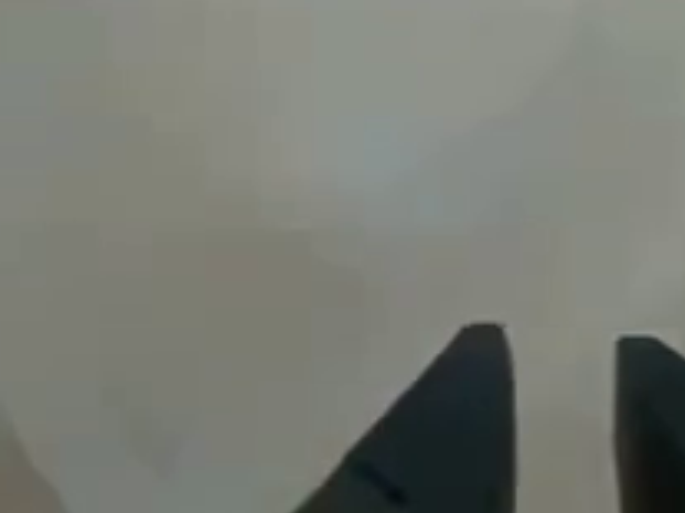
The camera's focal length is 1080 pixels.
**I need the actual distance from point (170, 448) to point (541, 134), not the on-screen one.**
7.4 cm

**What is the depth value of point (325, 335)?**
16.5 cm

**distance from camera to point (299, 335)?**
16.5 cm

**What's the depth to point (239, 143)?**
16.0 cm

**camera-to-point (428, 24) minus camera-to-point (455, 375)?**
7.3 cm

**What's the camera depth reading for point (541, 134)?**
16.9 cm

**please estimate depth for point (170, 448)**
16.2 cm

